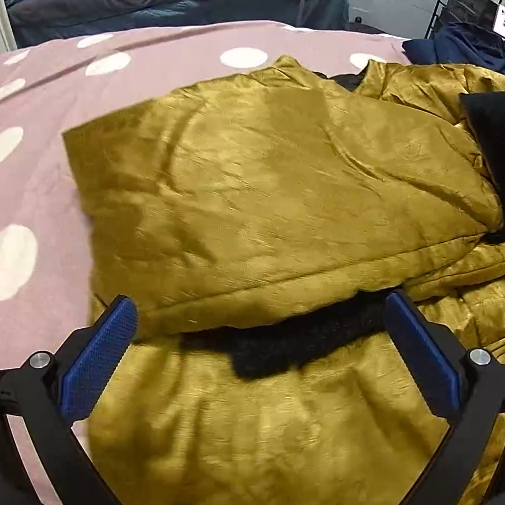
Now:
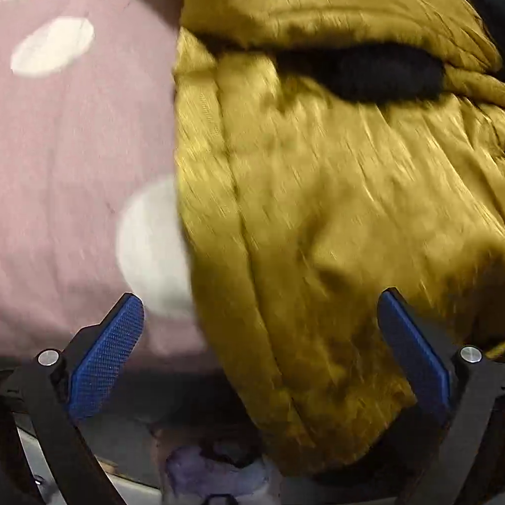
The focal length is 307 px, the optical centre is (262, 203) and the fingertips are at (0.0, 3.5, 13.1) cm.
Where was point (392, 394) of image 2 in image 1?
out of view
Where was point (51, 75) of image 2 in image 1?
[2, 300]
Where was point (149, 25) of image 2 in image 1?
[81, 247]
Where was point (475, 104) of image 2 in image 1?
[458, 298]
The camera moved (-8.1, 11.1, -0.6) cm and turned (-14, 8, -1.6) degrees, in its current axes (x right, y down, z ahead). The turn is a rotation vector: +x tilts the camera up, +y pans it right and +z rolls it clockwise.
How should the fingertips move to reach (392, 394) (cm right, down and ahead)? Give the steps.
In image 1: out of view, so can't triangulate
Depth by eye ≈ 10.9 cm
Right of the camera ≈ 5.8 cm
Down from the camera ≈ 8.6 cm
From the fingertips = (right, down, depth) - fingertips = (5.8, 8.6, 10.9) - (0.0, 3.5, 13.1) = (5.8, 5.1, -2.2) cm
Would the fingertips close on that exact spot? no
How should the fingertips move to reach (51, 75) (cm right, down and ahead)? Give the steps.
In image 1: (2, 300)
Lens distortion: too large to triangulate
Depth by eye ≈ 14.9 cm
Right of the camera ≈ -13.5 cm
Down from the camera ≈ -8.2 cm
From the fingertips = (right, down, depth) - fingertips = (-13.5, -8.2, 14.9) - (0.0, 3.5, 13.1) = (-13.5, -11.7, 1.8) cm
Would the fingertips close on that exact spot? no
